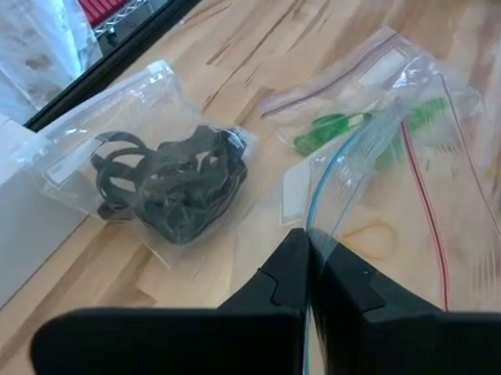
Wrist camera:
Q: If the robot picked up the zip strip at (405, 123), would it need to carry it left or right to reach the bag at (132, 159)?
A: left
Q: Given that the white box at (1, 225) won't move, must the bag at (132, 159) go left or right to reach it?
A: left
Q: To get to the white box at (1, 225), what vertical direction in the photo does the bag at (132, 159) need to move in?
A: down
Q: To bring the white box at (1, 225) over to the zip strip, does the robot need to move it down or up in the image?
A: up
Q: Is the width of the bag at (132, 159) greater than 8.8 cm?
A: yes
